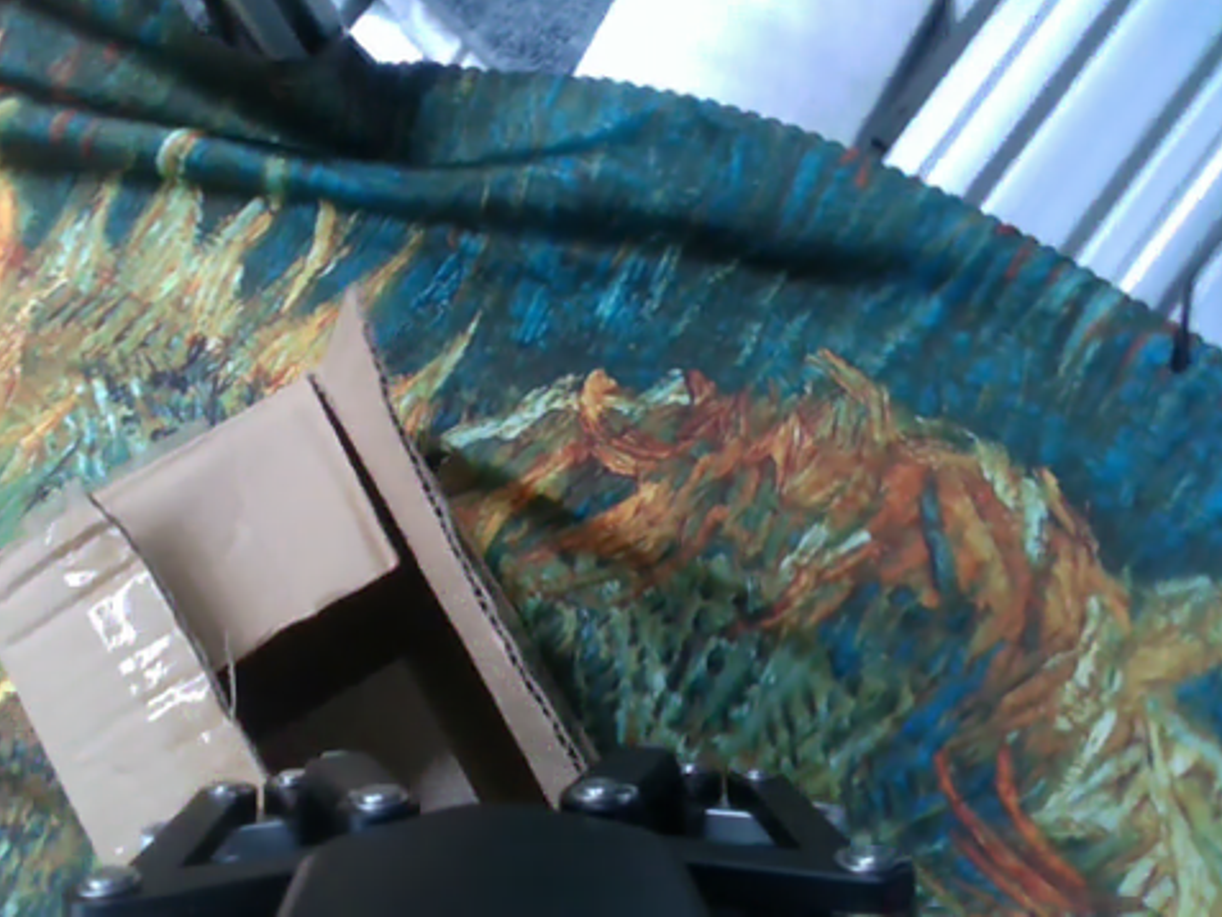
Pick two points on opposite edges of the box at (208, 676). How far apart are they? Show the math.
True span ≈ 12.3 cm
Edges: (51, 759), (459, 544)
Span in the image = √((459 − 51)² + (759 − 544)²) = 461 px
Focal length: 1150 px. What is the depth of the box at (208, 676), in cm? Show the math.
Distance from the camera = focal length × true span / span in the image = 1150 × 12.3 / 461 = 30.7 cm
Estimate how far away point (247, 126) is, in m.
0.446
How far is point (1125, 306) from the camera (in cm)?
41.9
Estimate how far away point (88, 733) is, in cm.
30.0
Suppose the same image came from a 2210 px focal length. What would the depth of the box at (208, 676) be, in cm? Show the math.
Distance from the camera = focal length × true span / span in the image = 2210 × 12.3 / 461 = 59.0 cm
